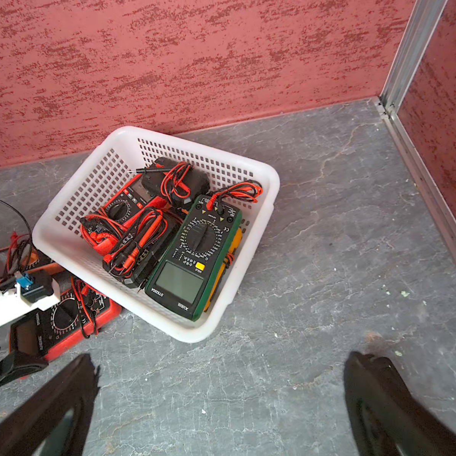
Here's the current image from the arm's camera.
Align with the basket at x=270, y=185: left or right?
(A) right
(B) left
A
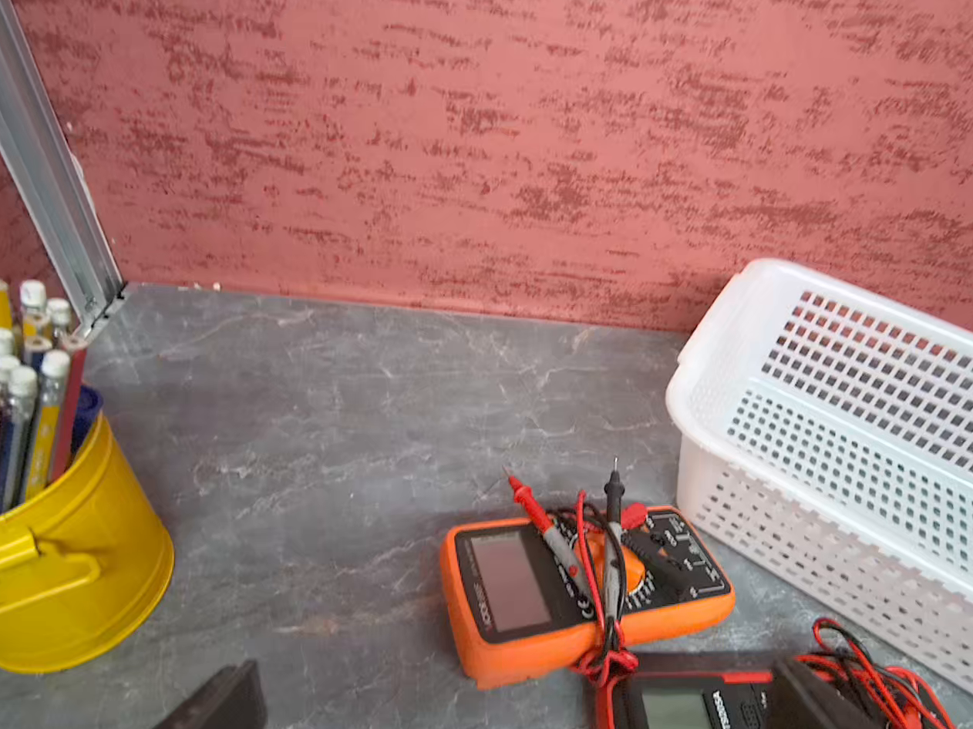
Align with the orange meter at x=574, y=595: left or right?
(A) left
(B) right
B
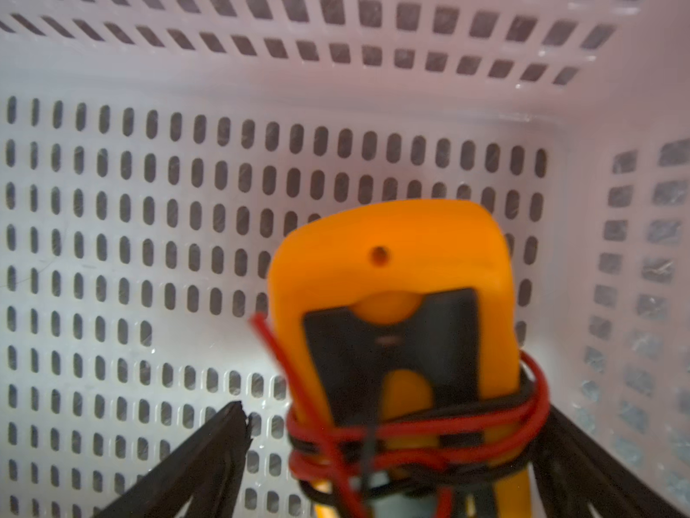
Align with the white perforated basket at x=108, y=224: left or right?
(A) right
(B) left
B
